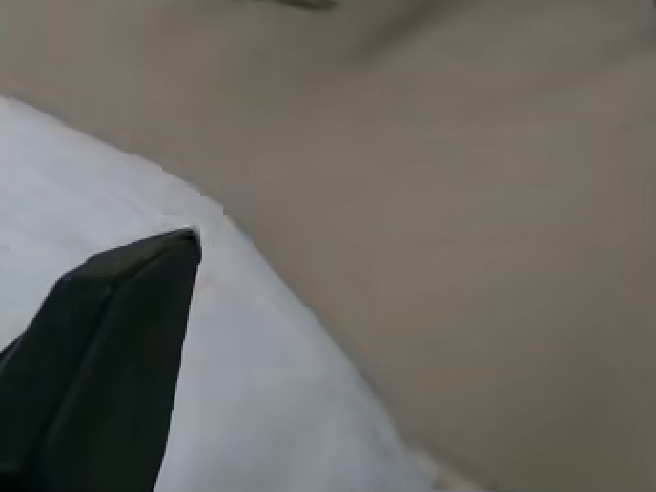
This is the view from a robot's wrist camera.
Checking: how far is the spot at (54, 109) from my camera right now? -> The depth is 29.2 centimeters.
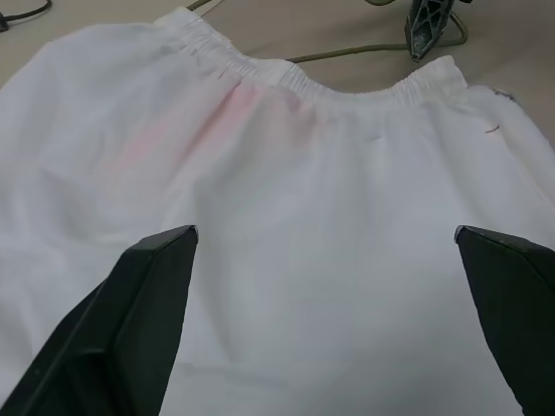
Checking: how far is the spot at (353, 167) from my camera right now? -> The depth is 24.0 centimeters.
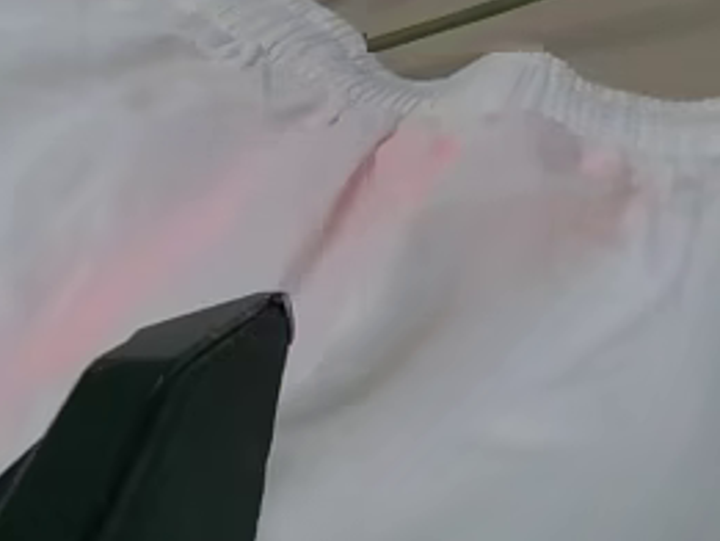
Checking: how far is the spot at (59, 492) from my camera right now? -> The depth is 7.2 centimeters.
